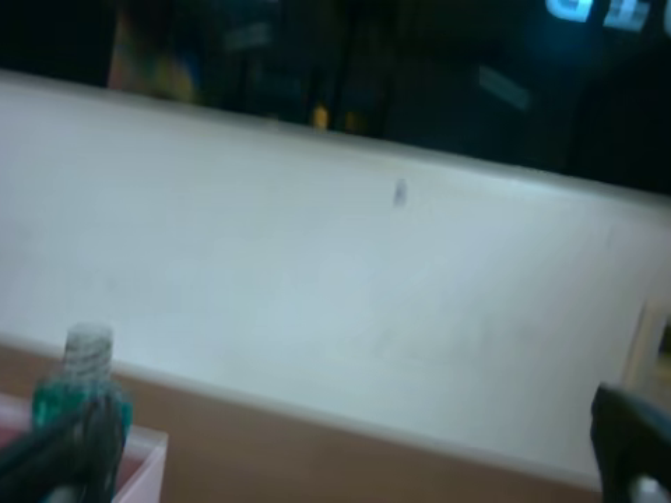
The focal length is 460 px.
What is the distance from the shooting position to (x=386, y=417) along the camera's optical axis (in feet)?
2.088

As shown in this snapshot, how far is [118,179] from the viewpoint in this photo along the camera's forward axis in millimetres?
649

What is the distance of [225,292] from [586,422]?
0.524 meters

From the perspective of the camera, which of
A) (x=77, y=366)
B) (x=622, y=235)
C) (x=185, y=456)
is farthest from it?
(x=622, y=235)

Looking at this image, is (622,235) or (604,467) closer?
(604,467)

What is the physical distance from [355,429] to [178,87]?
1.804ft

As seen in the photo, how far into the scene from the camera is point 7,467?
6.5 cm

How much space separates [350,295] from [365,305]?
0.025 m

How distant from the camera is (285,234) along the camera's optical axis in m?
0.627

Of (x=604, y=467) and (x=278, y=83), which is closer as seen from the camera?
(x=604, y=467)

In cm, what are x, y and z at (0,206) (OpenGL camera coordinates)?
(-49.9, 6.8, -67.7)

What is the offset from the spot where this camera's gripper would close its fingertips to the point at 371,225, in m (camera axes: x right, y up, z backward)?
(0.047, 0.069, -0.515)

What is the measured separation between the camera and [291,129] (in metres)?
0.627

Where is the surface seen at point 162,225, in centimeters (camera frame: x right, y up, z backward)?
(-24.6, 3.7, -64.8)

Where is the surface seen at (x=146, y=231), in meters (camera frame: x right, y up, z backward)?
(-0.271, 0.029, -0.652)

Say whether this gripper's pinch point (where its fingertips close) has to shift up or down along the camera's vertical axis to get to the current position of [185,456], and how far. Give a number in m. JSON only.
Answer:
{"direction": "down", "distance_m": 0.194}

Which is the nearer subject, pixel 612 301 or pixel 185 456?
pixel 185 456

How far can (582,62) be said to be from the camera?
58.6 centimetres

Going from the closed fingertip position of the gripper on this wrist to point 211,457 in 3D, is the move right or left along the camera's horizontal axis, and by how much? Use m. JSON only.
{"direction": "left", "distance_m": 0.142}

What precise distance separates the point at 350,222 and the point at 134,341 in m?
0.365

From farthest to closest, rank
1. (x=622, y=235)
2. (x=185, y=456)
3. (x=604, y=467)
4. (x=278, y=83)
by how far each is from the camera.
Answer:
(x=278, y=83)
(x=622, y=235)
(x=185, y=456)
(x=604, y=467)

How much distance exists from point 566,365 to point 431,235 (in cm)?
25.0

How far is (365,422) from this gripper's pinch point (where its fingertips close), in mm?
586

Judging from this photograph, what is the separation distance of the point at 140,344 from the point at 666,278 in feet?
2.379

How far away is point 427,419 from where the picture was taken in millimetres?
629

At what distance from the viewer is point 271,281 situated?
636 millimetres

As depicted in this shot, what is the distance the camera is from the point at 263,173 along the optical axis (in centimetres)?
62.2
